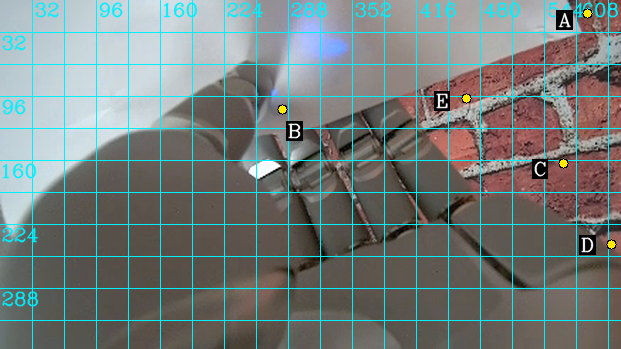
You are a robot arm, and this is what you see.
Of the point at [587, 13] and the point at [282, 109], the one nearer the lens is the point at [282, 109].
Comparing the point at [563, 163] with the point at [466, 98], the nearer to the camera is the point at [563, 163].
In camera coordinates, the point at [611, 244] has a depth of 24.9 cm.
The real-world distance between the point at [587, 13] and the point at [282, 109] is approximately 31.8 cm.
